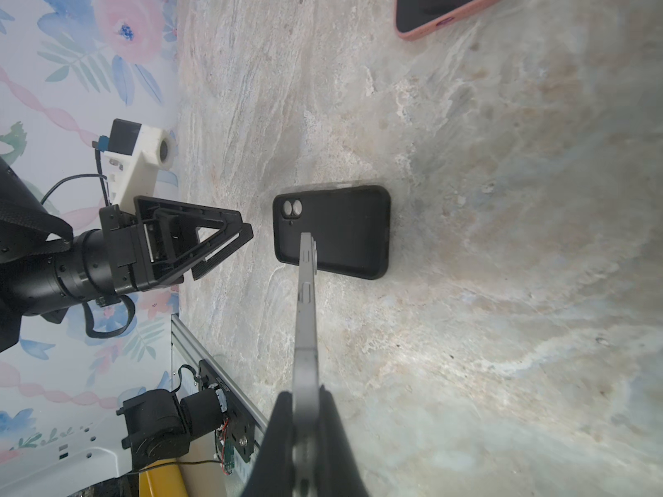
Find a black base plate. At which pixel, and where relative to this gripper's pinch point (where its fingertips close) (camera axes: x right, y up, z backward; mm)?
[223,387], offset (-174, -172, -365)

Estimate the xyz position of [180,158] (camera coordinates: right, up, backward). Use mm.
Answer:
(-325, 182, -572)

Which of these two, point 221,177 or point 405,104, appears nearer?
point 405,104

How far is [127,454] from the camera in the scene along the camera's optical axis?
0.354 m

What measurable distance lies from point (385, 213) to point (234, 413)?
0.390 m

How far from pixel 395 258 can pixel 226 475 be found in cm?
49.0

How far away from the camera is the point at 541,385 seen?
17.1 centimetres

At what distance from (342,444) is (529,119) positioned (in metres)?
0.186

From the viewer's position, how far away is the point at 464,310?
7.77 inches

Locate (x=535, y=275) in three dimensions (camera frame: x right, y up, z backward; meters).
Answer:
(0.115, -0.015, -0.171)

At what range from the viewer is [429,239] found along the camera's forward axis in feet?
0.694

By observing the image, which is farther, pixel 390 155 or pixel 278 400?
pixel 390 155

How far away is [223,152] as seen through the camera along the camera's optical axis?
17.11 inches

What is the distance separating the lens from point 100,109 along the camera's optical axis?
0.520 m

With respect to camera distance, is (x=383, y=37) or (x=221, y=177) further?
(x=221, y=177)

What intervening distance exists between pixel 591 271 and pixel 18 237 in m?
0.365

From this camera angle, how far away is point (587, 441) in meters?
0.160

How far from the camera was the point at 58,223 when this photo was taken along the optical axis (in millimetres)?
210
